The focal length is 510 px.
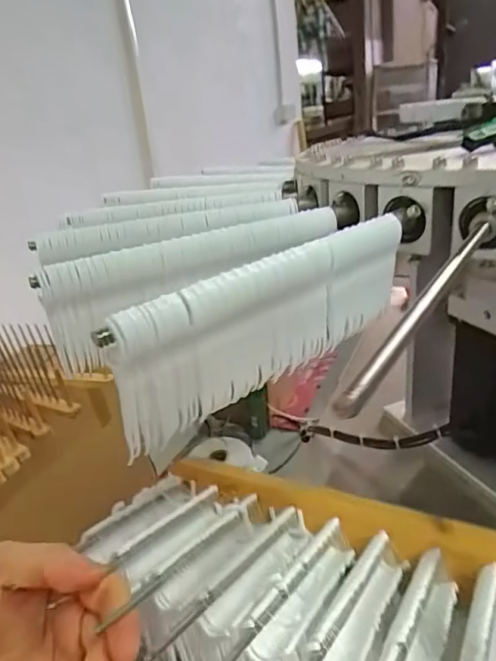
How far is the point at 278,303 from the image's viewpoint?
26.7 cm

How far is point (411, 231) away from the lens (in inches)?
13.52

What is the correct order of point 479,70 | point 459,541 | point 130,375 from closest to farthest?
point 130,375 → point 459,541 → point 479,70

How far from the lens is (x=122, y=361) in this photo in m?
0.22

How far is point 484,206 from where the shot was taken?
305 mm

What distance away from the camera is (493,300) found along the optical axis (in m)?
0.50

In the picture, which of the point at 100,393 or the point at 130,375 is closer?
the point at 130,375

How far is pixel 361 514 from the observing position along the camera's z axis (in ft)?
0.99

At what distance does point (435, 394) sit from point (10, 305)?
97.5cm

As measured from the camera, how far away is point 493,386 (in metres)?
0.53

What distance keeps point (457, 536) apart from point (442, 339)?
0.38 meters

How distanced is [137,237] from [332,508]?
0.46 metres

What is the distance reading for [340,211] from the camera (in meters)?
0.38

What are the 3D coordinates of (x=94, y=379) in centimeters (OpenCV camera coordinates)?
(-34.6, 11.0, 113.6)

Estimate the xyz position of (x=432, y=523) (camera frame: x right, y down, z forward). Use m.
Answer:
(0.101, 0.106, 0.276)

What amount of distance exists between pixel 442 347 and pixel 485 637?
1.464ft

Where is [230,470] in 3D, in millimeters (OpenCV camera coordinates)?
(-12, 96, 344)

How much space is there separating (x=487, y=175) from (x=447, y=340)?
1.077ft

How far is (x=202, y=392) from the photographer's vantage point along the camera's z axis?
257mm

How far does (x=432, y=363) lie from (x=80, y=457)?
0.88 meters

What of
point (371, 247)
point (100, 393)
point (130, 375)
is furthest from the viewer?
point (100, 393)

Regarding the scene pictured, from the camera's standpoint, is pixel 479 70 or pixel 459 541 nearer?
pixel 459 541
